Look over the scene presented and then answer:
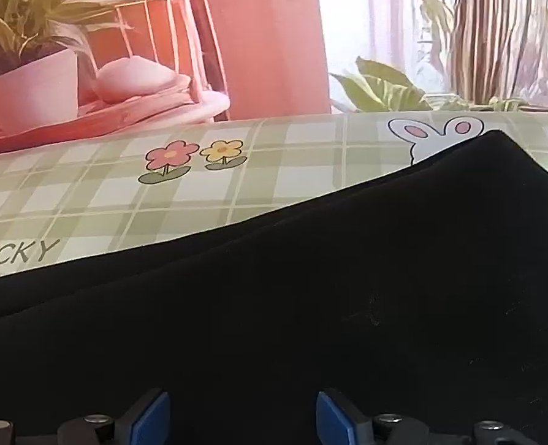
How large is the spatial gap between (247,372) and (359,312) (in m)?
0.049

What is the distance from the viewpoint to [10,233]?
0.291m

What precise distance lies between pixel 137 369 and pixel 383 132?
8.96 inches

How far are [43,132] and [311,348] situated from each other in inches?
17.18

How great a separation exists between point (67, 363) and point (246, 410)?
84mm

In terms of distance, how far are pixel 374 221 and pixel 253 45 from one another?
31.1 centimetres

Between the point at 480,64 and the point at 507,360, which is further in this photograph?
the point at 480,64

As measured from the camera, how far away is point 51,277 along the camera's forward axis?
229 mm

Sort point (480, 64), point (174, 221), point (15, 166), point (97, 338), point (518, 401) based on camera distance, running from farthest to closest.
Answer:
point (480, 64), point (15, 166), point (174, 221), point (97, 338), point (518, 401)

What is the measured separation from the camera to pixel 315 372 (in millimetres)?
162

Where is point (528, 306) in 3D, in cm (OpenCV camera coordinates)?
(10.0, 3.0, 15.8)

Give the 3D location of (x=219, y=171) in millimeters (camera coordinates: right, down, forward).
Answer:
(-36, -34, 301)

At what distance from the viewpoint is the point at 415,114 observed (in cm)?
33.4

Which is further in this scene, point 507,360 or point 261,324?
point 261,324

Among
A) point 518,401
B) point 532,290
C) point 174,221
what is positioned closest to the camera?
point 518,401

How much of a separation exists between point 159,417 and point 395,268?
112 millimetres

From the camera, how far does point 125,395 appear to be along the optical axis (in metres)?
0.165

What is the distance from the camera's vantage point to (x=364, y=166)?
0.284m

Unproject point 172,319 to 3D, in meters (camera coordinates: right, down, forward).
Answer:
(-0.042, 0.040, 0.185)

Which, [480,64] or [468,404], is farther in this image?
[480,64]

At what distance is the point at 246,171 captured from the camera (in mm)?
296

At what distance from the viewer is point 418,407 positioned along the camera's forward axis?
145 mm

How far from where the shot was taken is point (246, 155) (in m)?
0.311
